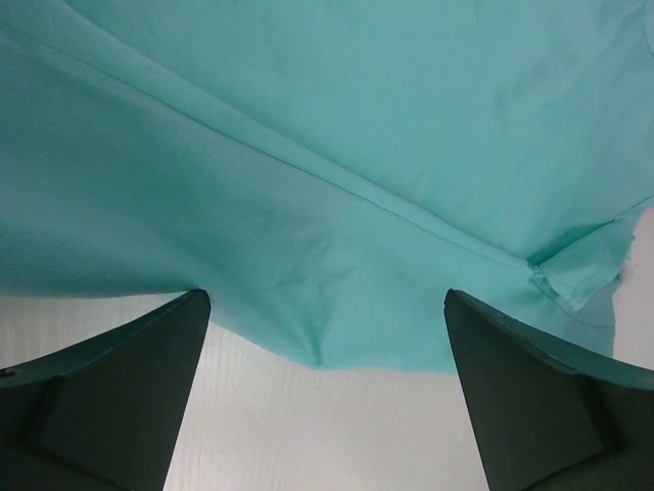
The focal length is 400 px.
Measured in 3D, the distance from the spot at pixel x=103, y=189 to the spot at pixel x=73, y=367 is 3.8 inches.
In this image, the depth of the spot at pixel x=73, y=367 is roughly 3.0 inches.
The actual distance between the spot at pixel x=632, y=116 and the spot at pixel x=29, y=269 is close to 18.8 inches.
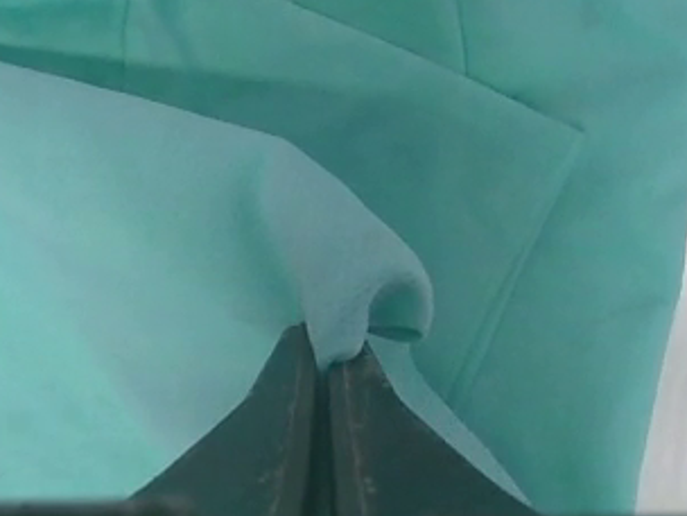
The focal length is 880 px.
Measured in 3D, the distance from the spot at pixel x=380, y=465 to the spot at pixel x=306, y=399 is 0.9 inches.
In this image, the depth of the spot at pixel x=152, y=10 is roughly 9.7 inches.
The actual distance between the spot at pixel x=152, y=10 and the spot at pixel x=224, y=48 is close to 0.9 inches.
